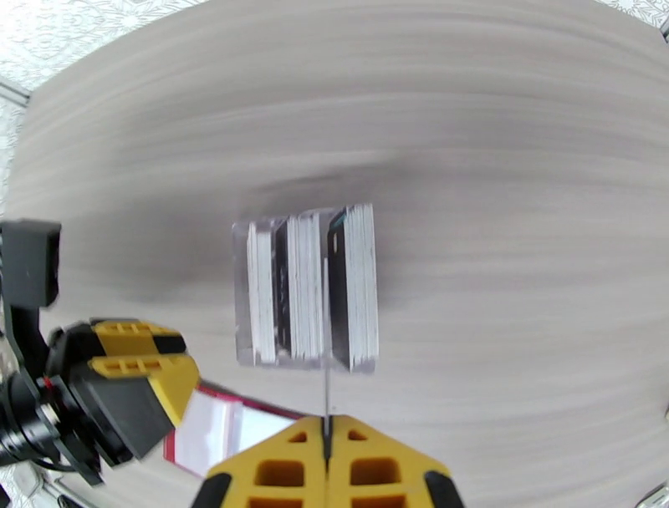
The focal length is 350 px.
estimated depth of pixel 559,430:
228 mm
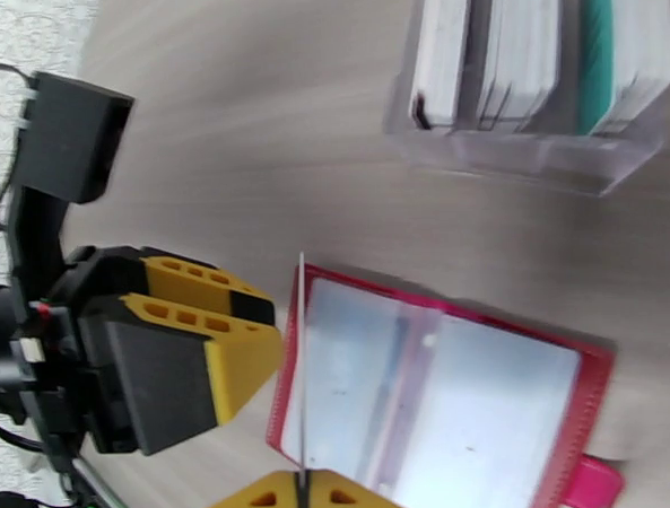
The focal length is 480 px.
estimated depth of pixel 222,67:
317 mm
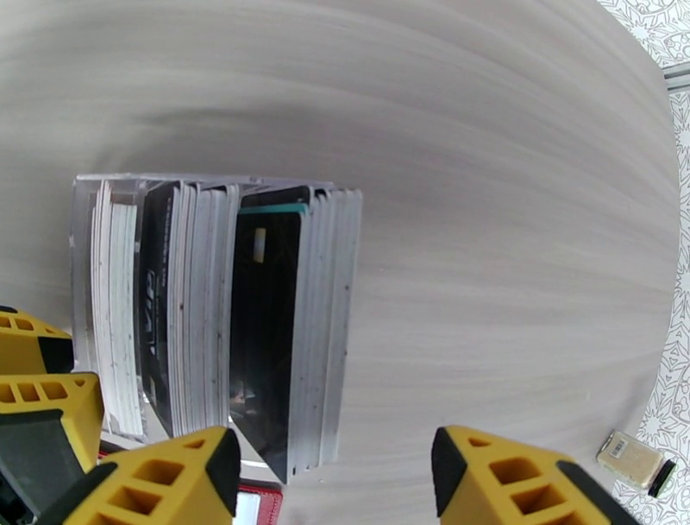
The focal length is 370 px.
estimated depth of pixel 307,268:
93 mm
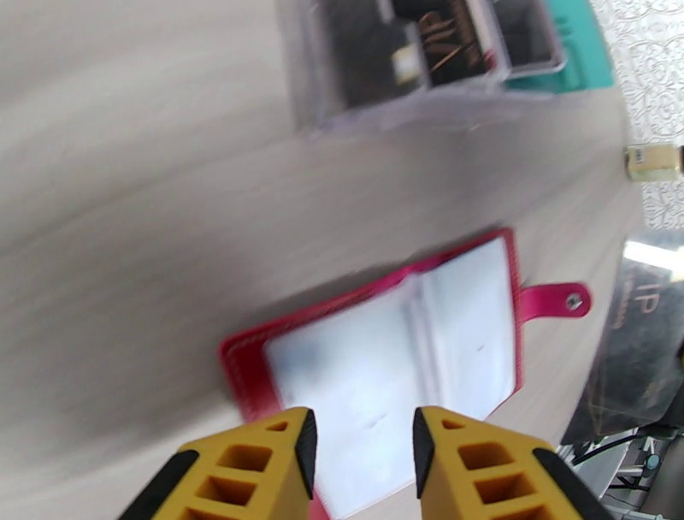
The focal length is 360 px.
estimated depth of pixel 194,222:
103 mm
